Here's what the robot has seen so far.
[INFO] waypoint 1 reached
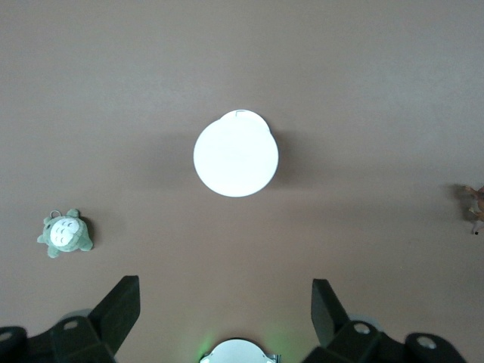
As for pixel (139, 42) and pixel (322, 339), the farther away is pixel (139, 42).
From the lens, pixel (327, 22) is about 57cm away.
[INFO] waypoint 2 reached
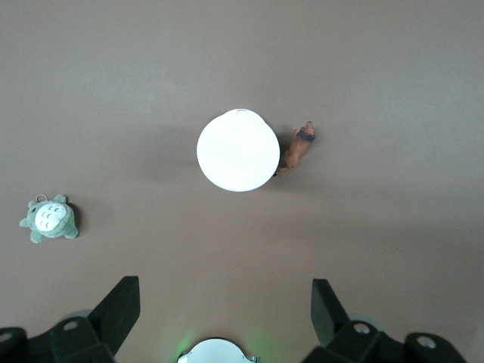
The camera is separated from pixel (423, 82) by 60cm.
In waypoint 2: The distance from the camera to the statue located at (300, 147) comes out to 57cm.
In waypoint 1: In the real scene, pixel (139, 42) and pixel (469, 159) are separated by 72cm, point to point.
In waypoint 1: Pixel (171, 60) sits 59cm from the camera.
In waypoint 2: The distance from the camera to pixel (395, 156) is 63cm.
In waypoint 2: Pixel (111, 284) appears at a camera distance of 68cm.
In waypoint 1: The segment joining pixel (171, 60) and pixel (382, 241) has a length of 59cm.
